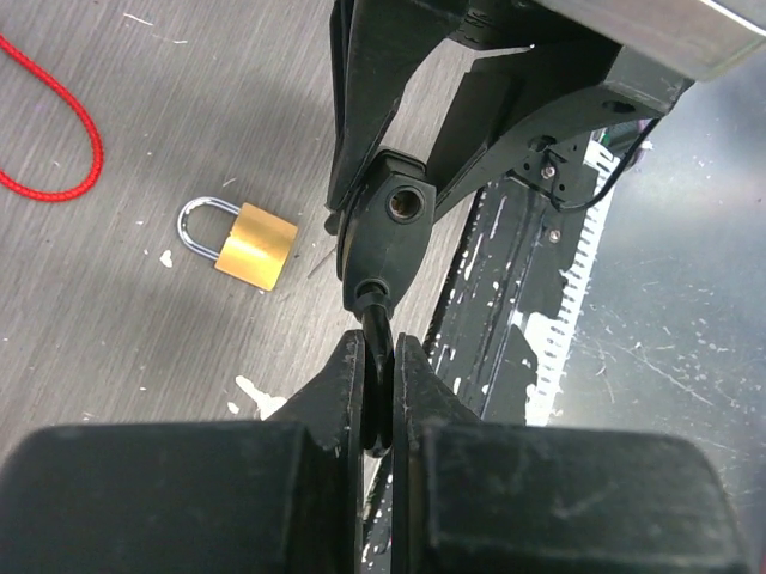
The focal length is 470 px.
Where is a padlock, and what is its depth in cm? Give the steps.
Location: (254, 254)
Opposite edges: (179, 212), (285, 260)
Span in pixels = sqrt((285 - 179)^2 + (260 - 212)^2) = 116 px
Physical span ≈ 7.4 cm
Distance from the camera = focal length * physical span / span in pixels = 470 * 7.4 / 116 = 30.0 cm
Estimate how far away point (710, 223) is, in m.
0.488
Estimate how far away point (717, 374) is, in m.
0.486
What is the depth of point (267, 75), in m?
0.325
